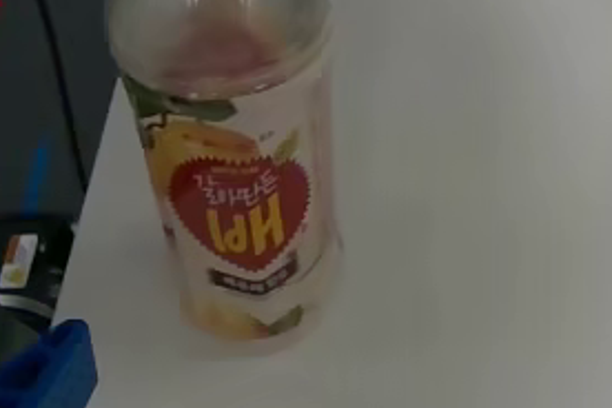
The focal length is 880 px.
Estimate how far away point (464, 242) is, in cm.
38.1
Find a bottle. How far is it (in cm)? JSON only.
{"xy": [218, 41], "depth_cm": 23.6}
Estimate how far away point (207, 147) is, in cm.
26.0
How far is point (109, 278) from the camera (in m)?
0.354
